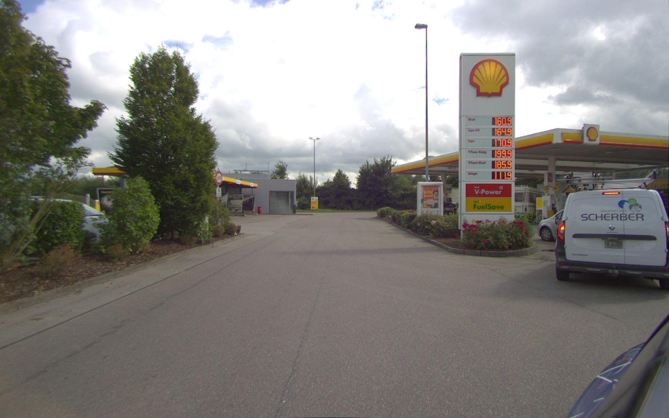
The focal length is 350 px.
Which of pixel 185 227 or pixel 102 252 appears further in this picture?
pixel 185 227

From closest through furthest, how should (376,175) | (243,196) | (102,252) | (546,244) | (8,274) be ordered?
1. (8,274)
2. (102,252)
3. (546,244)
4. (243,196)
5. (376,175)

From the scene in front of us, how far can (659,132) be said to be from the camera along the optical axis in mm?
22358

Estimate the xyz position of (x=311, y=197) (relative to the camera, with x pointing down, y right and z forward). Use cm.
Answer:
(-122, -319, 5929)

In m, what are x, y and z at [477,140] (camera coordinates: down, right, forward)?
(-2.37, 5.63, 13.24)

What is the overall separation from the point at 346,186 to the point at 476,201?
1975 inches

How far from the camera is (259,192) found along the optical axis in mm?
44889

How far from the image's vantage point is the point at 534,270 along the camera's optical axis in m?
8.07

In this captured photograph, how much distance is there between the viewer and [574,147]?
77.8 feet

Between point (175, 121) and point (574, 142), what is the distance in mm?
23023

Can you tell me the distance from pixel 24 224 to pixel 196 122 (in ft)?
17.9

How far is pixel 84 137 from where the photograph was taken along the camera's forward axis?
10.2m

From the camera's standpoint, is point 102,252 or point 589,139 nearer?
point 102,252

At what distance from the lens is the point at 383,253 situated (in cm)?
1064

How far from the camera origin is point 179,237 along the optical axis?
452 inches

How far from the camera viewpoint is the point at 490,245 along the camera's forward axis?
37.1 ft

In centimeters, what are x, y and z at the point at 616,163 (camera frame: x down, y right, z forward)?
(-400, 2875, 3476)

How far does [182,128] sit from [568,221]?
9664mm

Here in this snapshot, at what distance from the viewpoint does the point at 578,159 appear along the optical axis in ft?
96.9

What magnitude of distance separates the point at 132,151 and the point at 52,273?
494cm

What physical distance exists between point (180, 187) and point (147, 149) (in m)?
1.35

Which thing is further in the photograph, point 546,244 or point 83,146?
point 546,244

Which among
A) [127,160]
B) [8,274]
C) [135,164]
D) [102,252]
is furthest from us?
[135,164]
